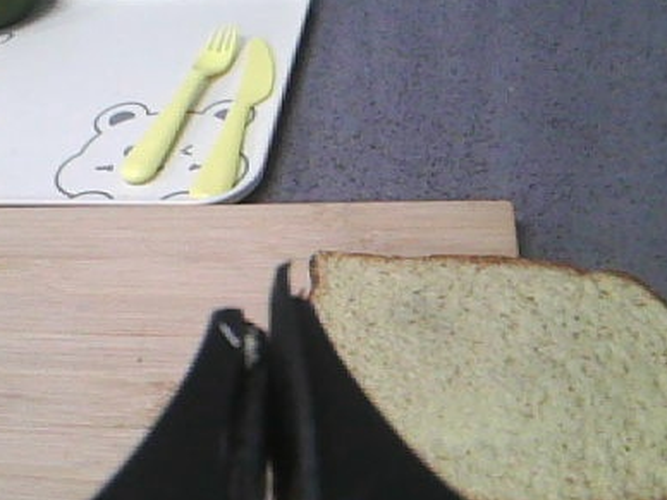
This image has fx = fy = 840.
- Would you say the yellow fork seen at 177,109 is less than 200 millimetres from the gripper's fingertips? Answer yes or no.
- No
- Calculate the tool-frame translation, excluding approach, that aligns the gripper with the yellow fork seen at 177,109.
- 49 millimetres to the left, 94 millimetres down
